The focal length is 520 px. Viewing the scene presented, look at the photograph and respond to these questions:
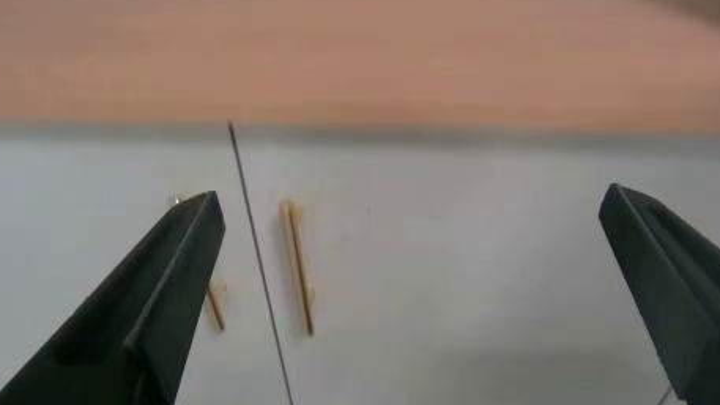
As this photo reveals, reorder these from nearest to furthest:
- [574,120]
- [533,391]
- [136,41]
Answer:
[574,120], [136,41], [533,391]

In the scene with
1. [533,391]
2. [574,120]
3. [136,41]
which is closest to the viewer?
[574,120]

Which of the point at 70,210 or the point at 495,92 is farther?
the point at 70,210

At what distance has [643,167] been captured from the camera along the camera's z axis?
0.338 metres

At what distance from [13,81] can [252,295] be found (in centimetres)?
24.5

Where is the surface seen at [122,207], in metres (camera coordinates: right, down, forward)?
(-0.188, 0.004, 0.407)

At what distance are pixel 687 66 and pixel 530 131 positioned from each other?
139 millimetres

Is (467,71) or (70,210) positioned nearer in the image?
(467,71)

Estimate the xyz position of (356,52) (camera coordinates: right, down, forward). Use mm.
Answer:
(-2, -111, 384)

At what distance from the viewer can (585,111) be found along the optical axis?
311 millimetres

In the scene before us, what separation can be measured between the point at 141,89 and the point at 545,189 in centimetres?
28.3

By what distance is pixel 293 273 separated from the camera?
1.350 ft

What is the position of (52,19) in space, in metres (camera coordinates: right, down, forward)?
(-0.274, -0.163, 0.464)

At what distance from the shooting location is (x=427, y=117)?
0.320 metres

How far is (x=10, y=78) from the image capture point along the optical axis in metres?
0.359

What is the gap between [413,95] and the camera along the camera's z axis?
32.3cm

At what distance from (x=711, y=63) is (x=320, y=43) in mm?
289

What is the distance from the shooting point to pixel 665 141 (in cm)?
32.3

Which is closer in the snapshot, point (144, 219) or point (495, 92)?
point (495, 92)

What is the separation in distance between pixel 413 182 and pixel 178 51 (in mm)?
203

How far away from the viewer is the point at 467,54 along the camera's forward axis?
37.9cm

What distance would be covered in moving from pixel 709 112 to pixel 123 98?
36.9 centimetres

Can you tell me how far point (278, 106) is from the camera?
0.327 m
